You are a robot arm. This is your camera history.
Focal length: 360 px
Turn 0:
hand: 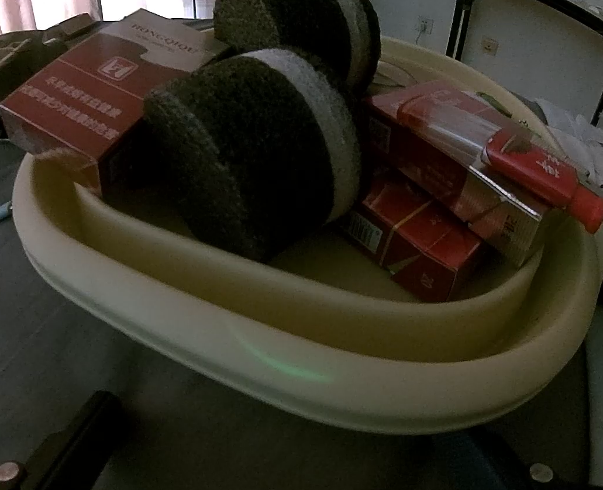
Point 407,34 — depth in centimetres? 173.0 centimetres
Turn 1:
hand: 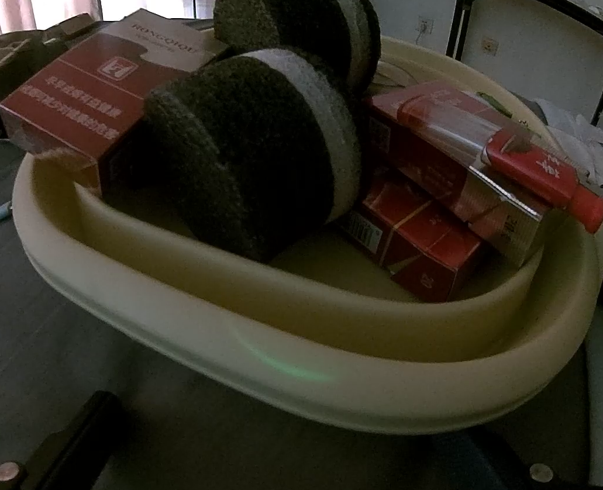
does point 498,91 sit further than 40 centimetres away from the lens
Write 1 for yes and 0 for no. 0
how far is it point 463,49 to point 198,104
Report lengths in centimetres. 212.7 centimetres
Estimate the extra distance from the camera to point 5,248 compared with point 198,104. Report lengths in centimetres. 4.9 centimetres
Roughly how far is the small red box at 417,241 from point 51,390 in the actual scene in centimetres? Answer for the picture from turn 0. 13.3 centimetres
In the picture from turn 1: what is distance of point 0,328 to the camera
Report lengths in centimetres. 10.6 centimetres
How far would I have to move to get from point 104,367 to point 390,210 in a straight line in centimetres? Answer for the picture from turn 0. 11.0 centimetres
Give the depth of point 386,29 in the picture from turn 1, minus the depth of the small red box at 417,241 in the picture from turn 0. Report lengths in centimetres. 165.4 centimetres
